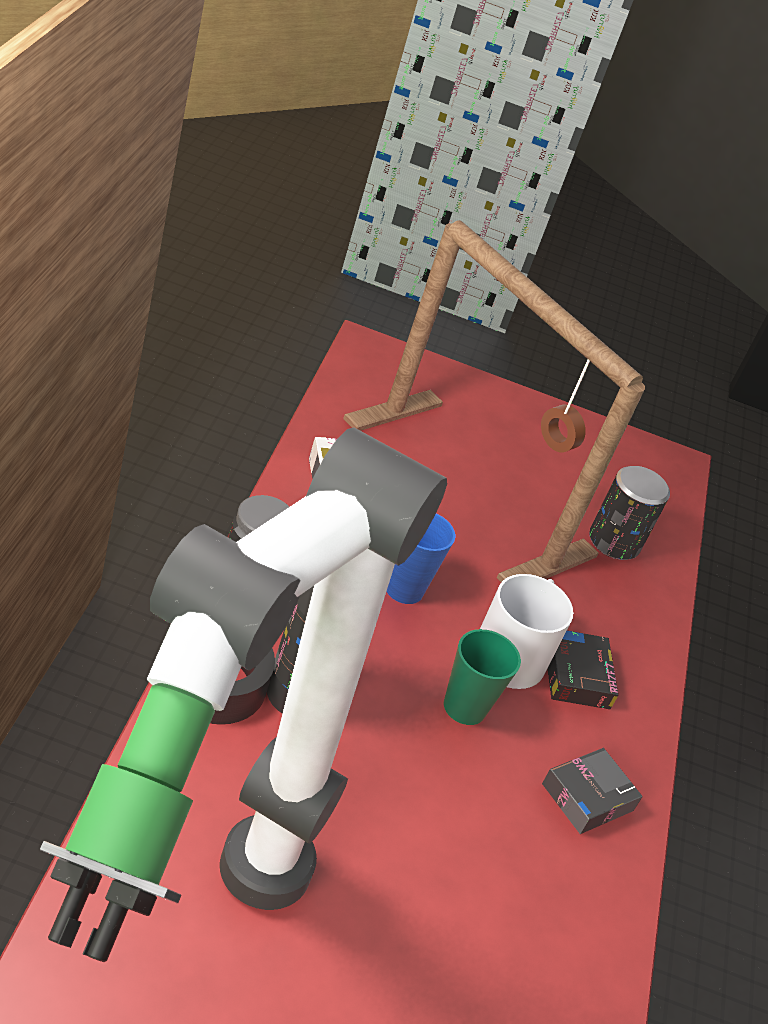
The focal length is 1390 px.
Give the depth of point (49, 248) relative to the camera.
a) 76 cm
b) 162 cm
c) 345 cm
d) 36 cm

b)

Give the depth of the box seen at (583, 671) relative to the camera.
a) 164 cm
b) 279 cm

a)

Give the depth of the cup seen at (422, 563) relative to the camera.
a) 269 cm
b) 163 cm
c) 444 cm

b)

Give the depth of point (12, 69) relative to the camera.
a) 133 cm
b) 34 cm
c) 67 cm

a)

